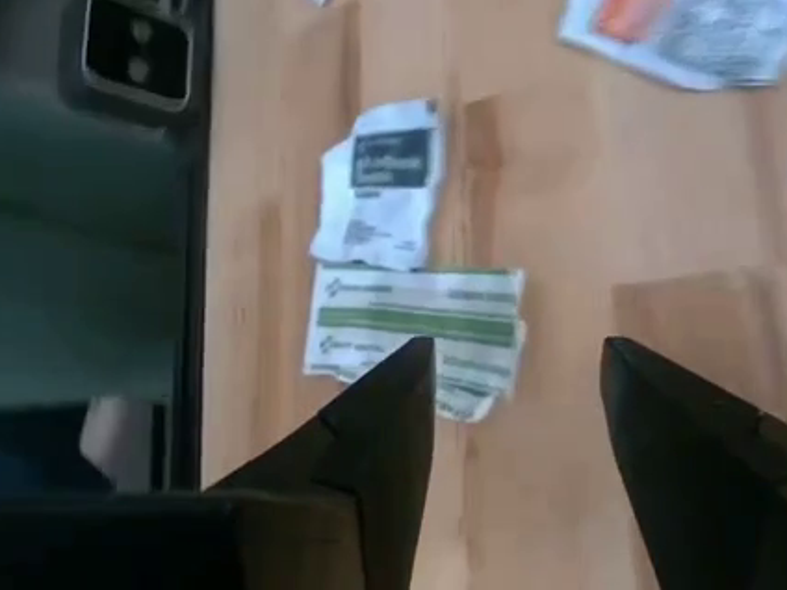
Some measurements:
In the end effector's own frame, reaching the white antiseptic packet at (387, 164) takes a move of 2 inches left, 1 inch up and 4 inches forward.
